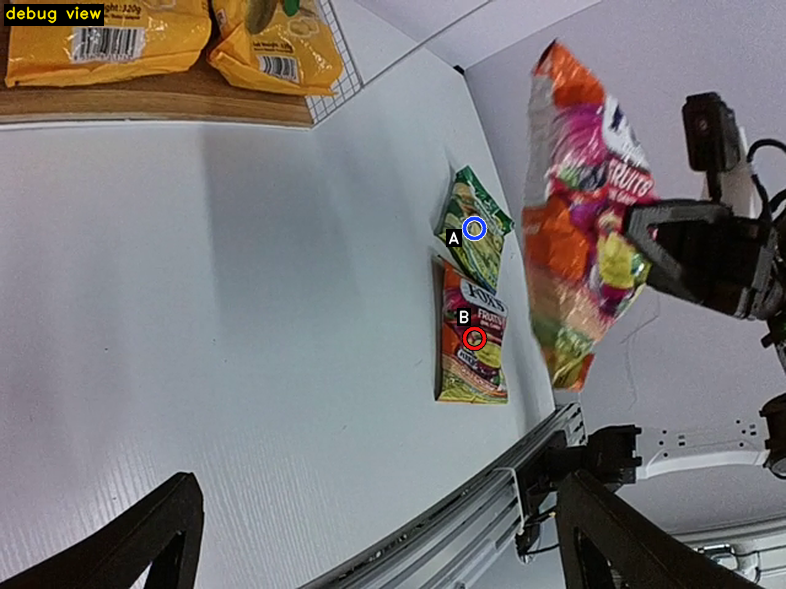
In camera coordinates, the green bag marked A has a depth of 22.1 inches.
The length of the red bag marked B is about 5.6 inches.
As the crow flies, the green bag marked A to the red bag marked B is 6.6 inches.
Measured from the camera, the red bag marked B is 18.4 inches away.
